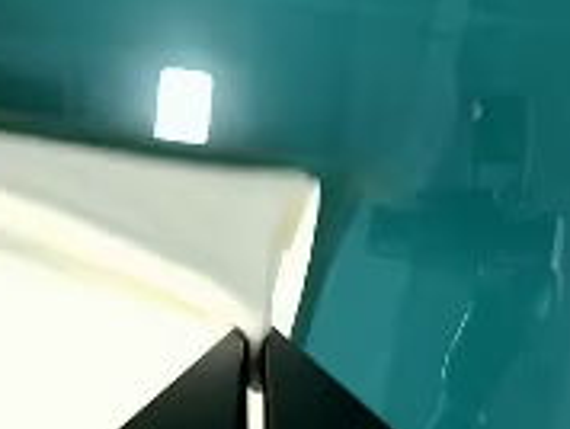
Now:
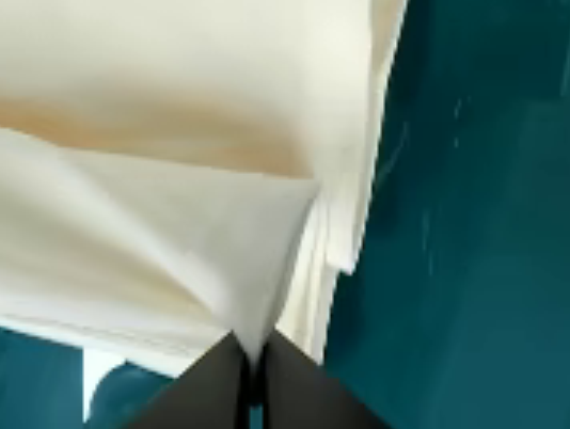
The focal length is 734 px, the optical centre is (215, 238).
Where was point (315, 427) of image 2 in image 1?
on the gripper
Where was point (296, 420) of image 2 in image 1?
on the gripper
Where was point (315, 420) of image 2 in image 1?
on the gripper
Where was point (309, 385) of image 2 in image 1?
on the gripper
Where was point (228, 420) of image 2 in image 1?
on the gripper
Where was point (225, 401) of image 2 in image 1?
on the gripper
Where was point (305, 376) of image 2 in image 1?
on the gripper
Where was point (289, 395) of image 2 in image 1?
on the gripper
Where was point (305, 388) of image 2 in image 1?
on the gripper
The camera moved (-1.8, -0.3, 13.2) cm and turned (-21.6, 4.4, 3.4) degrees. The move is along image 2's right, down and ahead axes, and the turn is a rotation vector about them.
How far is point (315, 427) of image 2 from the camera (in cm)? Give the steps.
Match in image 1: it moves with the camera, so can't triangulate
Depth by eye ≈ 11.5 cm
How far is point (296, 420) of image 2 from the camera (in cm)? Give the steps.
Match in image 1: it moves with the camera, so can't triangulate
Depth by eye ≈ 11.8 cm
